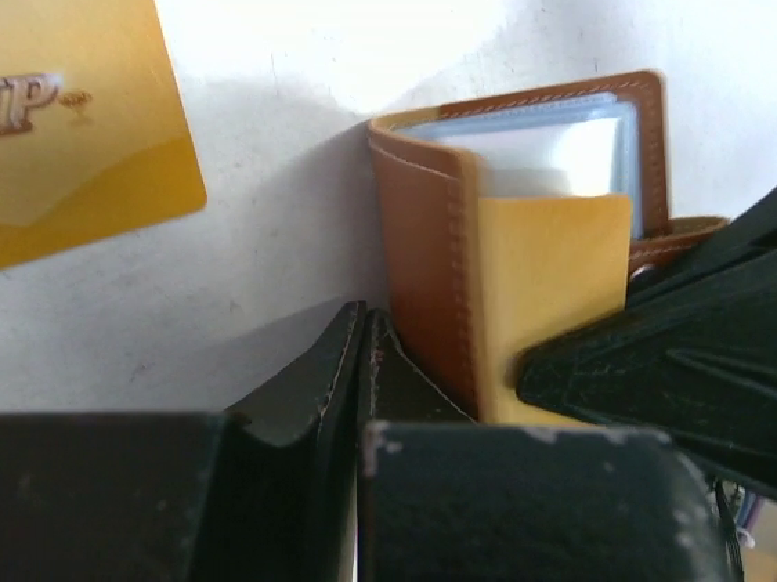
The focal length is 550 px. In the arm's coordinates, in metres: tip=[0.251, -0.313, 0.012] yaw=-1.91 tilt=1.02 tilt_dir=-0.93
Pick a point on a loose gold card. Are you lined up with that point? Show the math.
Loose gold card: pixel (53, 98)
Going straight down, the gripper lands at: (352, 316)
Error right in the picture: about -0.072 m
Error up in the picture: about 0.051 m
Picture right, in the arm's axes = (cos(yaw), sin(yaw)) = (cos(-1.91), sin(-1.91)) = (-0.333, -0.943)
Picture up, in the arm's axes = (-sin(yaw), cos(yaw)) = (0.943, -0.333)
Move = error right * picture right + error up * picture up = -0.072 * (-0.333, -0.943) + 0.051 * (0.943, -0.333) = (0.072, 0.051) m
New position = tip + move = (0.251, -0.313) + (0.072, 0.051) = (0.323, -0.262) m
Distance to move = sqrt(0.072^2 + 0.051^2) = 0.088 m
Lined up (within 0.02 m)? 0.088 >= 0.02, so no
